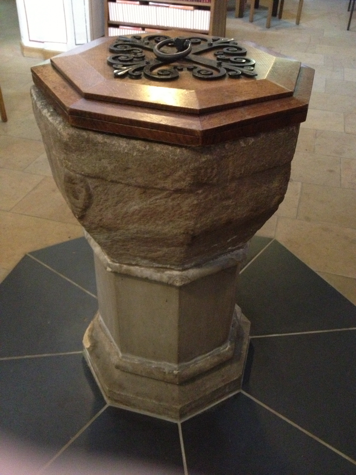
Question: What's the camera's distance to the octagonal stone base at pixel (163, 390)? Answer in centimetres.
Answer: About 226.4 centimetres.

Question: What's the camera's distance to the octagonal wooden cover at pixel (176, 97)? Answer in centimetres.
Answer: About 174.0 centimetres.

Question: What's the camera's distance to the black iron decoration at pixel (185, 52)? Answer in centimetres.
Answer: About 195.1 centimetres.

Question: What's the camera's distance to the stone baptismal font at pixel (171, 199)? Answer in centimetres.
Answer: About 176.7 centimetres.

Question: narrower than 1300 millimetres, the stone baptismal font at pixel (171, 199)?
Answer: Yes.

